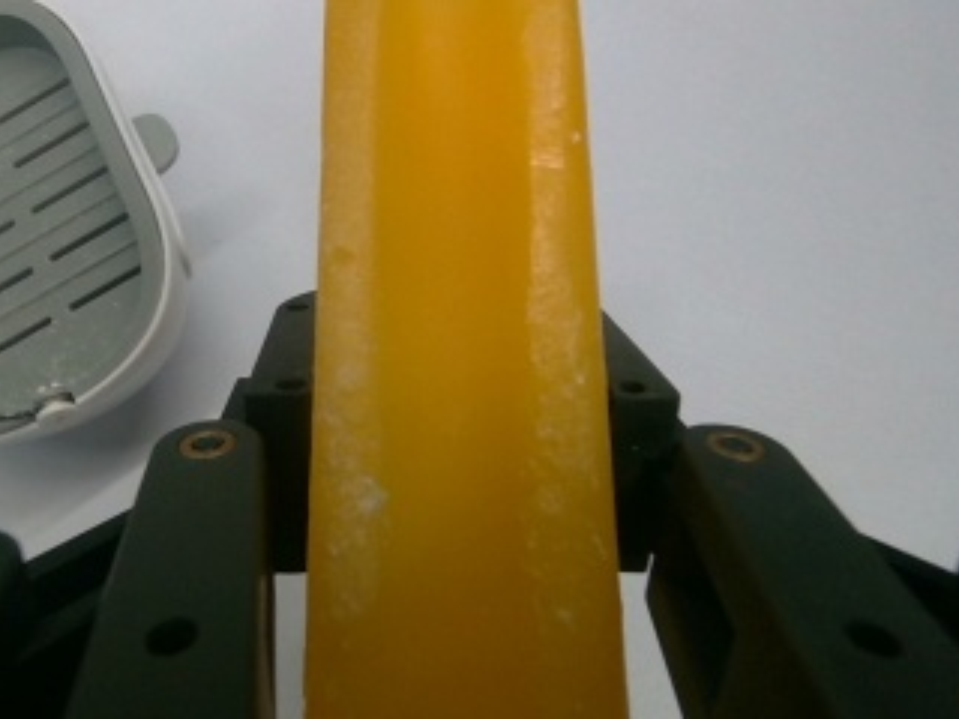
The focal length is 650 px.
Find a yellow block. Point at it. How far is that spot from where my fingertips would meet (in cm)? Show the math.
Where the fingertips would meet: at (421, 331), depth ≈ 10.8 cm
Yellow block: at (466, 609), depth ≈ 6.8 cm
Ahead = object depth - fingertip depth = 6.8 - 10.8 = -4.0 cm
Right of the fingertips ≈ 0.3 cm
Down from the fingertips ≈ 3.1 cm
Straight-line distance = √(ahead² + right² + down²) = √((-4.0)² + 0.3² + 3.1²) = 5.1 cm
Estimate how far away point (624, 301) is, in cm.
23.3
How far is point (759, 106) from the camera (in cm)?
26.0
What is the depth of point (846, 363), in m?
0.23
